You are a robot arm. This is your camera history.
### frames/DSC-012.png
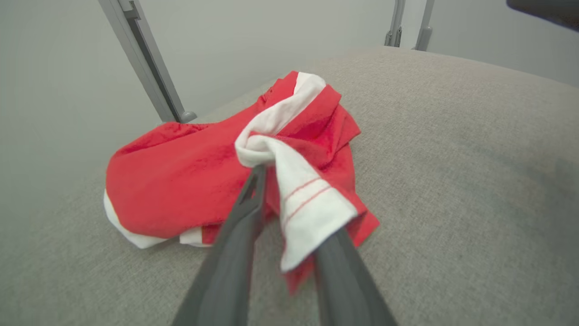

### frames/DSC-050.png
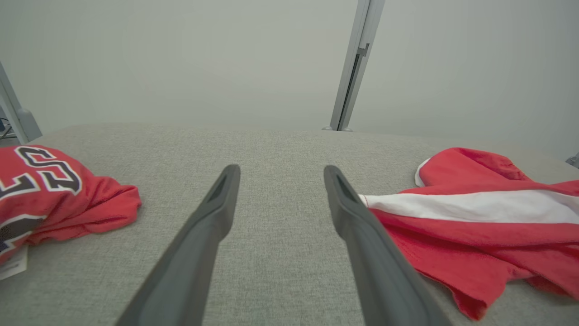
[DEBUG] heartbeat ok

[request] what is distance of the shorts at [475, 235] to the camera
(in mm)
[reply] 194
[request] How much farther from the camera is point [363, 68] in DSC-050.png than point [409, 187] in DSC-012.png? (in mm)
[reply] 471
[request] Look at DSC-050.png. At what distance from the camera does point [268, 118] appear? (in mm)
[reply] 719
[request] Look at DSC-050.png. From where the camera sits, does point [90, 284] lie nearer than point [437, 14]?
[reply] Yep
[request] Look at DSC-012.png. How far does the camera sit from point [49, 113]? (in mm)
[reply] 406
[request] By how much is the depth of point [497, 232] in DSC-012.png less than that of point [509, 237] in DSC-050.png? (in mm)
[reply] 32
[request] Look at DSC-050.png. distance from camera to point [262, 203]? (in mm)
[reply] 237
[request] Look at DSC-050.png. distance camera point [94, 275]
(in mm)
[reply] 161
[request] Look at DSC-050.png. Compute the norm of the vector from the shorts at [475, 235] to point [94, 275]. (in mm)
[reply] 317
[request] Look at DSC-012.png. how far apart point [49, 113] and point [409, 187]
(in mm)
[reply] 615
